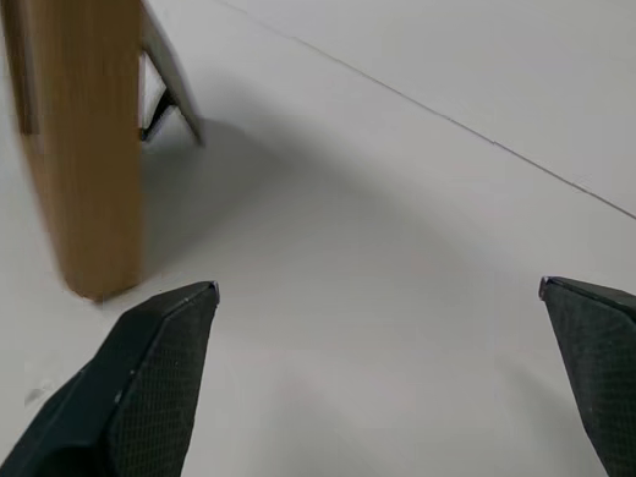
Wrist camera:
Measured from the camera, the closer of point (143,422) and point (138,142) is point (143,422).
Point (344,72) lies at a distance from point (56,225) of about 19.4 cm.
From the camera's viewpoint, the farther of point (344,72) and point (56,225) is point (344,72).
